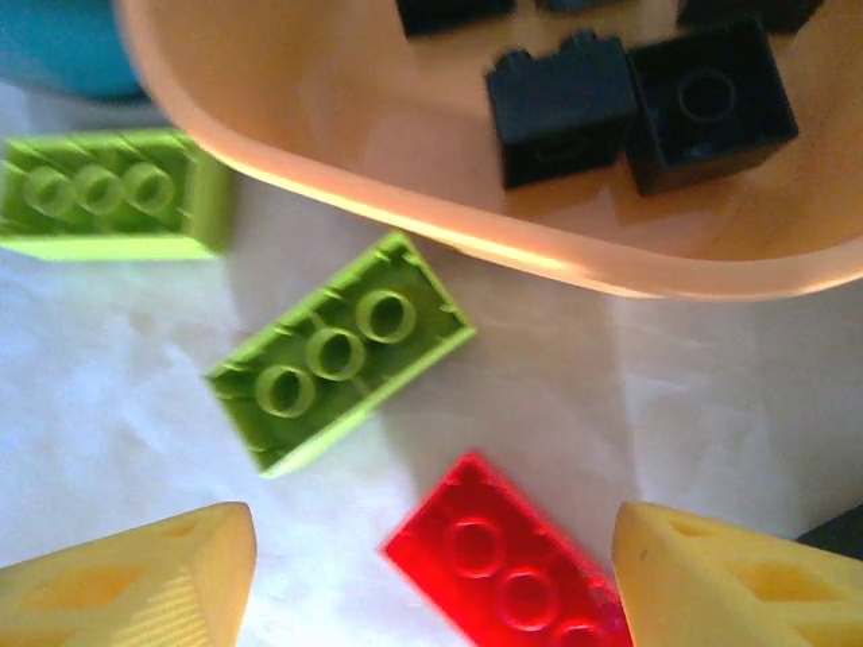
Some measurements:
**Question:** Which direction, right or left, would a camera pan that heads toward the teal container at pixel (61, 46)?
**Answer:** left

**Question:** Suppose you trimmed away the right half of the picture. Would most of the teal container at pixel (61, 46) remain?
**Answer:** yes

